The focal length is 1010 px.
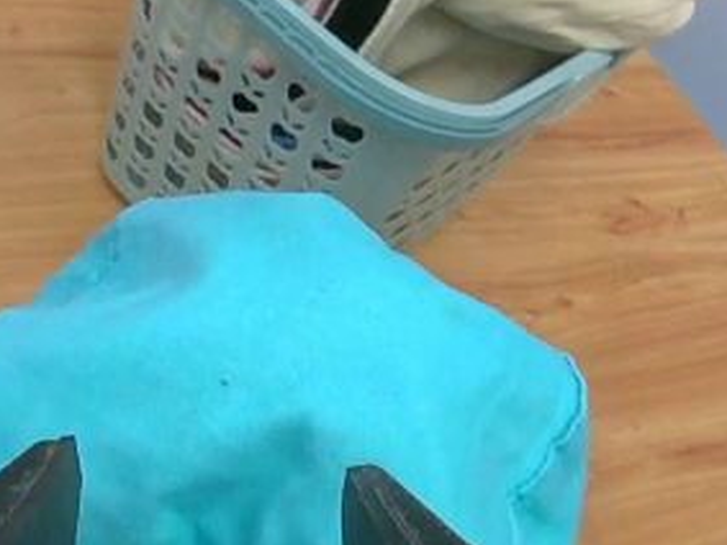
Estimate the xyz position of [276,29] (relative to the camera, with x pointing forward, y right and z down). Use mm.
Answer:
(382, -33, -90)

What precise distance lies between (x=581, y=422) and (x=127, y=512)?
11.6cm

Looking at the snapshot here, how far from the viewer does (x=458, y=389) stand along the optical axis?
0.679ft

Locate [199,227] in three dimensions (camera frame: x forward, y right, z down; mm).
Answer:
(210, -35, -9)

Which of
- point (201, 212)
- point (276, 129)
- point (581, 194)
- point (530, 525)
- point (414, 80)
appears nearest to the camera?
point (201, 212)

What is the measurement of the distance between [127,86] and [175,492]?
0.334 meters

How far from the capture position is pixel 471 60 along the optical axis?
0.512 meters

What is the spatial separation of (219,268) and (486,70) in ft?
1.114

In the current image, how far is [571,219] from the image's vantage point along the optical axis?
0.700 metres

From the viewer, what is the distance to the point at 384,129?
40.1cm

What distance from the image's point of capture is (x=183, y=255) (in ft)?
0.674

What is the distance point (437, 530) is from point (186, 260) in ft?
0.347

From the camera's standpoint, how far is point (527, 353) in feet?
0.764

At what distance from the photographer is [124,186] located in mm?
515

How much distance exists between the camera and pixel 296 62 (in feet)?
1.256

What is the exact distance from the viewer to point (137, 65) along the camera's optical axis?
1.524ft

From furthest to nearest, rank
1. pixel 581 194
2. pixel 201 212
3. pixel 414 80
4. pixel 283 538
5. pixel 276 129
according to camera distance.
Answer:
pixel 581 194
pixel 414 80
pixel 276 129
pixel 201 212
pixel 283 538

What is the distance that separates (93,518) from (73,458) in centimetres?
4.3

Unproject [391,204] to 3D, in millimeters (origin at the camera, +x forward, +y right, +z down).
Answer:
(449, 11, -29)

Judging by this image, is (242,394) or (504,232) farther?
(504,232)

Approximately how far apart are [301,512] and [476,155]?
320 millimetres

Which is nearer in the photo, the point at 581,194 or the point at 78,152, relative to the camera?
the point at 78,152
